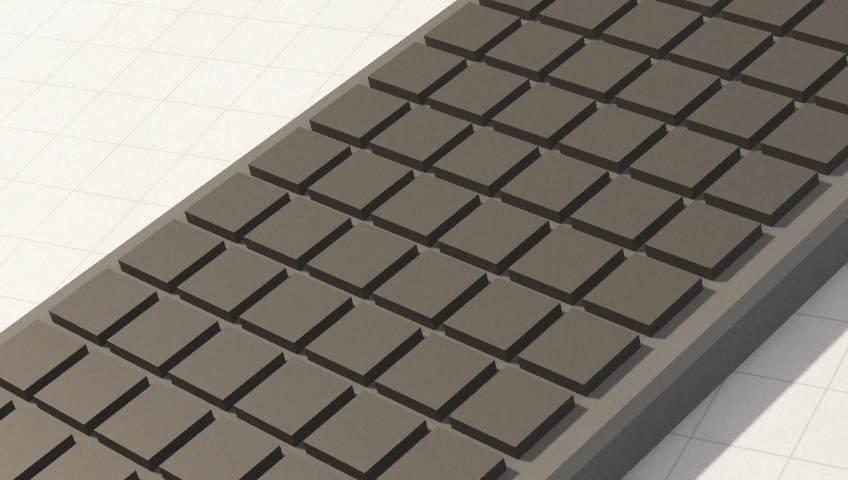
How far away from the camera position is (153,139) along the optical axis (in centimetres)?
50.9

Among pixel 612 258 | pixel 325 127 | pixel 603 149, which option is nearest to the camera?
pixel 612 258

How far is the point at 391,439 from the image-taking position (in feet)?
1.242

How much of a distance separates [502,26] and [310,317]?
0.105 metres

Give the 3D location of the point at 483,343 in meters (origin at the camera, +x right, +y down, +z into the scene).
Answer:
(0.011, 0.019, 0.396)

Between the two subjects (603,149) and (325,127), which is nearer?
(603,149)

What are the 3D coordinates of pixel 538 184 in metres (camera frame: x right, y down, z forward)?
(0.023, -0.011, 0.433)

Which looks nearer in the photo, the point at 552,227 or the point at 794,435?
the point at 794,435

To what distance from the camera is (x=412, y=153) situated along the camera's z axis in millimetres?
451

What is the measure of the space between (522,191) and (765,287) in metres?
0.058

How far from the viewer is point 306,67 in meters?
0.522

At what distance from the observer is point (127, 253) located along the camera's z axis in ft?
1.450

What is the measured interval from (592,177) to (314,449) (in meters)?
0.089

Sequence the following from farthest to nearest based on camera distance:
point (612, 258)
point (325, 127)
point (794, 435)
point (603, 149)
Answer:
point (325, 127) → point (603, 149) → point (612, 258) → point (794, 435)

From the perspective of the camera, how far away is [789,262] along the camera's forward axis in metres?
0.403

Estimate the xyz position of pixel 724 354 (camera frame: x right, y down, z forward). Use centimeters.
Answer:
(5.6, 2.1, 39.4)

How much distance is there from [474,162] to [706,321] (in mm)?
73

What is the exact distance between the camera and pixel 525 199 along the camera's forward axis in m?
0.429

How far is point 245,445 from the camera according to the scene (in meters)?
0.385

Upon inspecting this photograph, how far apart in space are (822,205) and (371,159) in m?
0.098

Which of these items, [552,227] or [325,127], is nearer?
[552,227]

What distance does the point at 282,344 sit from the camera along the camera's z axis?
16.16 inches

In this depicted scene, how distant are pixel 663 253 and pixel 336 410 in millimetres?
70
